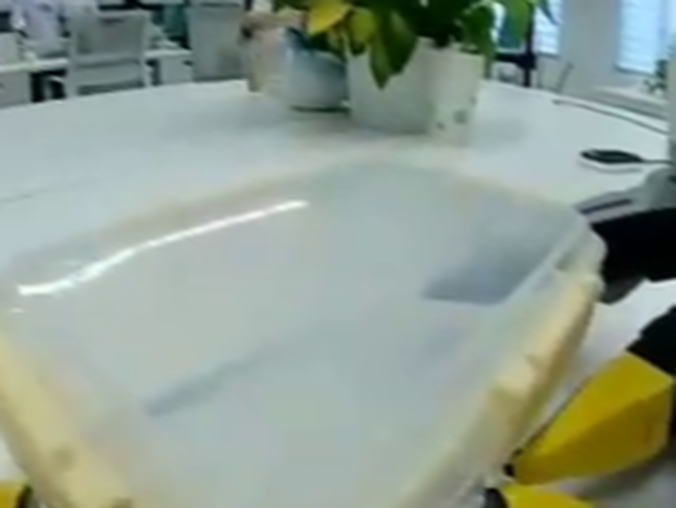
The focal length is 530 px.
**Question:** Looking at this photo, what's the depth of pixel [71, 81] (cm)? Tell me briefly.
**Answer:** 245 centimetres or so.

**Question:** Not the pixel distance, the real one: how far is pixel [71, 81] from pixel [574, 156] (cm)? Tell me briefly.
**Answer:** ~262 centimetres

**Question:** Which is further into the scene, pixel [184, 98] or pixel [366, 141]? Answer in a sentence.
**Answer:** My answer is pixel [184, 98].

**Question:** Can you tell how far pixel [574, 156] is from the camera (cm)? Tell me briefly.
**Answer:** Depth: 65 centimetres.

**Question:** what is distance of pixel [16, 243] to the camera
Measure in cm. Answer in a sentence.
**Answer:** Pixel [16, 243] sits about 29 centimetres away.

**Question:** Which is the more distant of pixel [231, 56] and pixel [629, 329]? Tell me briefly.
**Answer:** Farther: pixel [231, 56]

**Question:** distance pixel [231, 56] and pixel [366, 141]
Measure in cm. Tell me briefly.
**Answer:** 180 centimetres

